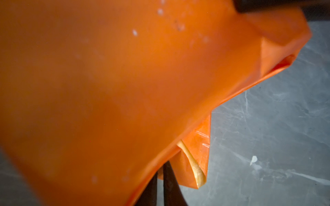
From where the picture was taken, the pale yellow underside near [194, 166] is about 10.8 centimeters away.
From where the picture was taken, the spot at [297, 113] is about 17.2 centimeters away.
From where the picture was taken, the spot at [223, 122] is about 13.5 centimeters away.
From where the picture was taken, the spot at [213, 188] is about 11.9 centimeters away.
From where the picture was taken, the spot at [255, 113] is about 15.0 centimeters away.
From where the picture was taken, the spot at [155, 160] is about 8.6 centimeters away.
